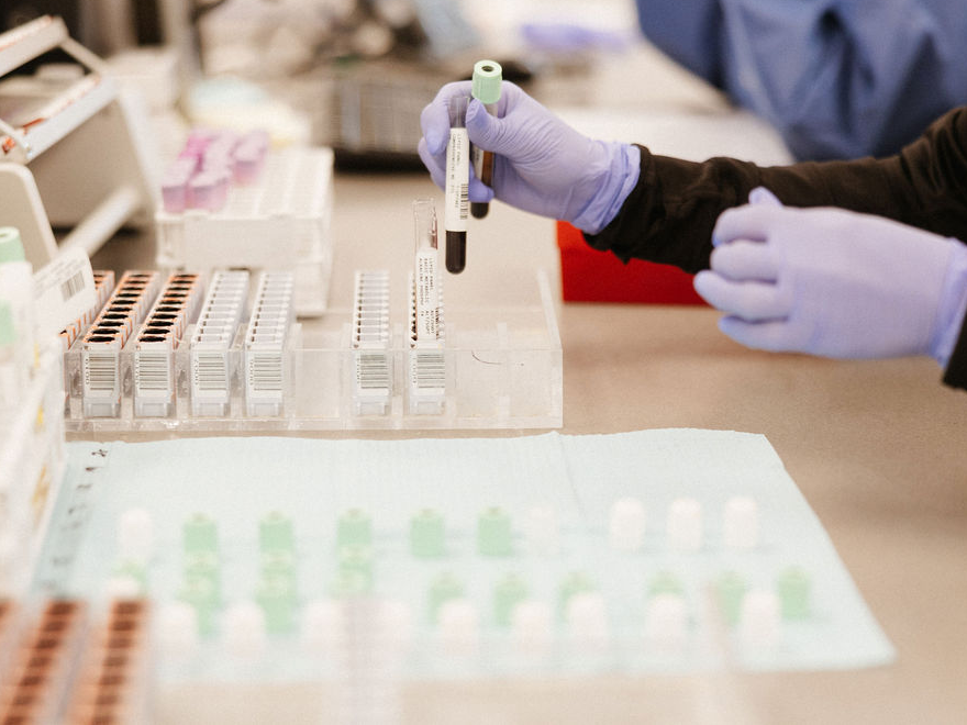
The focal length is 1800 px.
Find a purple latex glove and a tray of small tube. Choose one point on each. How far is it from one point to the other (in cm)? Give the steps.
Purple latex glove: pixel (836, 281), depth ≈ 90.3 cm
Tray of small tube: pixel (308, 360), depth ≈ 102.9 cm
Gap in the image plane ≈ 27.7 cm
Depth gap = 102.9 - 90.3 = 12.6 cm
Total distance = √(gap in the image plane² + depth gap²) = √(27.7² + 12.6²) = 30.4 cm
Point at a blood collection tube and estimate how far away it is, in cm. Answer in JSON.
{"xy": [455, 190], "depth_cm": 103.6}
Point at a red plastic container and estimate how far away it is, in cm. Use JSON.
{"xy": [618, 276], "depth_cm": 121.0}
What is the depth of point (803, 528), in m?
0.92
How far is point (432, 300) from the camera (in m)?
1.03
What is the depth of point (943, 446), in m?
1.01
